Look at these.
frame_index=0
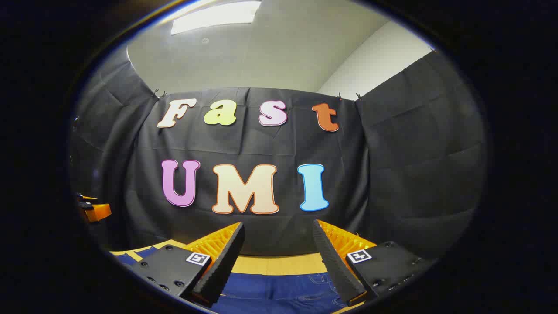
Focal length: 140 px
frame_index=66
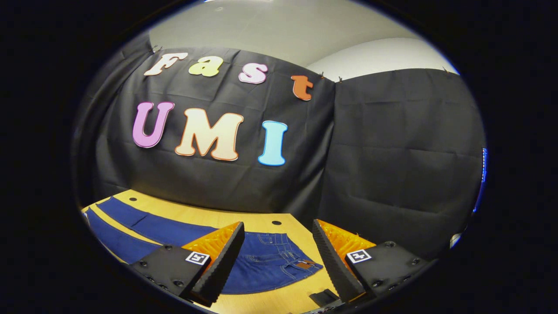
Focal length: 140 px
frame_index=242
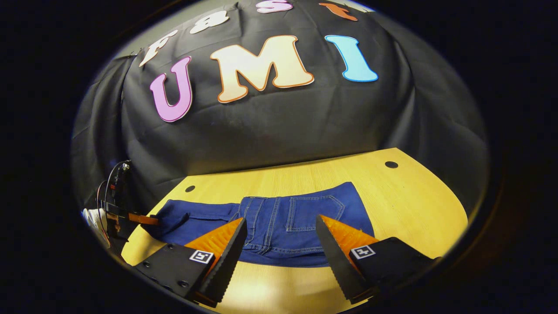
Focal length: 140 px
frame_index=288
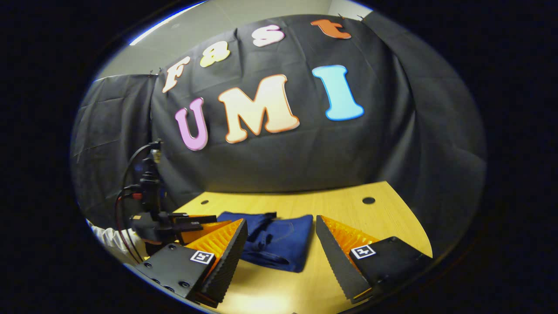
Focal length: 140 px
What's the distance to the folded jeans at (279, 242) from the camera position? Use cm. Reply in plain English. Around 31.4cm.
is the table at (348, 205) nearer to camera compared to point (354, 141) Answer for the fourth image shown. yep
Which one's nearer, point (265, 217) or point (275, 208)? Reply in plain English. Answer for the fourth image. Point (265, 217), I think.
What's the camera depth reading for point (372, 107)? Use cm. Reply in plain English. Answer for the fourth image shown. Depth: 47.2cm.
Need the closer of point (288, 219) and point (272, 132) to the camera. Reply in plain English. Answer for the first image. That's point (288, 219).
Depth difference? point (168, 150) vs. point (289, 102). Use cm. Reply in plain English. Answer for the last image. Close to 24.8cm.
